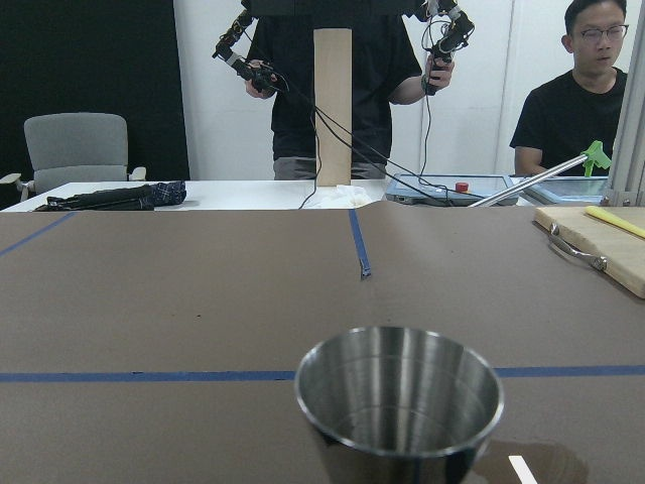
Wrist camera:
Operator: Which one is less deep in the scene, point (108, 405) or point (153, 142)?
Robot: point (108, 405)
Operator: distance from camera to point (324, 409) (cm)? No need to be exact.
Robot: 12
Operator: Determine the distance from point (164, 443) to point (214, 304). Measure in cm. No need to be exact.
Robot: 16
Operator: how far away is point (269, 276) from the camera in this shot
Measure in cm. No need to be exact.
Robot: 46
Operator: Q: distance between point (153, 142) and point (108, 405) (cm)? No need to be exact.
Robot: 225
